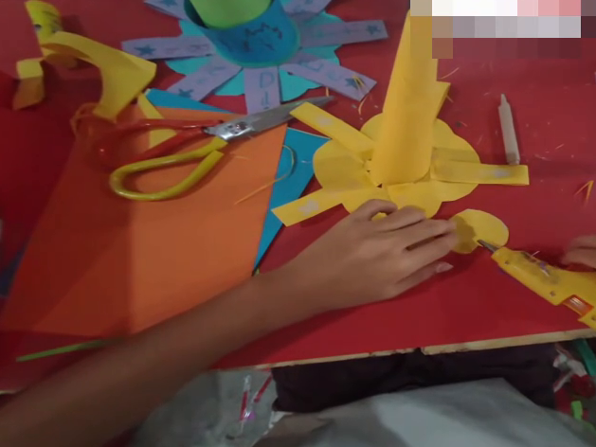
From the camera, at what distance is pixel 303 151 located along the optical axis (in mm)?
321

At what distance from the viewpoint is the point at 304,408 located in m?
0.403

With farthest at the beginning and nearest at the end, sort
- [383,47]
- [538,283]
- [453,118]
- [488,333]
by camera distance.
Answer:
[383,47], [453,118], [488,333], [538,283]

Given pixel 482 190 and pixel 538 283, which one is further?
pixel 482 190

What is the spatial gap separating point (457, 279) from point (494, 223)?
3.17 inches

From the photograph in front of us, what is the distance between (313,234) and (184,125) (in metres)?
0.202

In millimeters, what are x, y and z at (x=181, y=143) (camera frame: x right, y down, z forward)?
(-110, -109, 354)

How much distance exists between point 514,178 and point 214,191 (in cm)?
30.6

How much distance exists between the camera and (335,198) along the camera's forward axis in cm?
29.6

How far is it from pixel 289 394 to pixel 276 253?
27.4cm

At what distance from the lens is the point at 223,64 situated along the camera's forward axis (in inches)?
14.38

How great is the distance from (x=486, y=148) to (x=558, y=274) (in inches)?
7.05

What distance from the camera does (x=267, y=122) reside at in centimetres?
33.3

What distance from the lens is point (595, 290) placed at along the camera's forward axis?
0.173 meters

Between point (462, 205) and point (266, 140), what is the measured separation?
0.728 feet

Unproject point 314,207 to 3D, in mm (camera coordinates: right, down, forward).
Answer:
(17, -21, 299)

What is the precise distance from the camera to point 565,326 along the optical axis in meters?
0.223

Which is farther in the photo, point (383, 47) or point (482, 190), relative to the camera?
point (383, 47)

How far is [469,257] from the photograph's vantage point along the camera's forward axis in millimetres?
258

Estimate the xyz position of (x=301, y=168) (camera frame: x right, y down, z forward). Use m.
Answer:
(0.006, -0.076, 0.319)

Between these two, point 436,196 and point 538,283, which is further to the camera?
point 436,196

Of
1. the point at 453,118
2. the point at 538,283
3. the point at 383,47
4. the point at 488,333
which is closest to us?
the point at 538,283

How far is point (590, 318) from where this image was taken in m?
0.165
